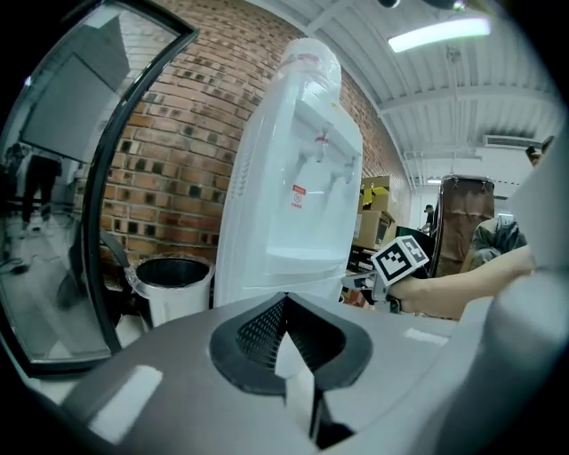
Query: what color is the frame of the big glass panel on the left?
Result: Black
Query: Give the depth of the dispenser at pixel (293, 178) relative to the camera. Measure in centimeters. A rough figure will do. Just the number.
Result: 25
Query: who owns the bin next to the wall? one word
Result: Unknown
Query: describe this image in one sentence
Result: A fisheye view from a gripper camera in an indoor workspace, with a water dispenser against a brick wall, a bin beside it, a mirror or glass panel on the left, and someone's arm by a black-and-white marker on the right.
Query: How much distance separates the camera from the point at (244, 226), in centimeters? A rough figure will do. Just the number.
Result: 22
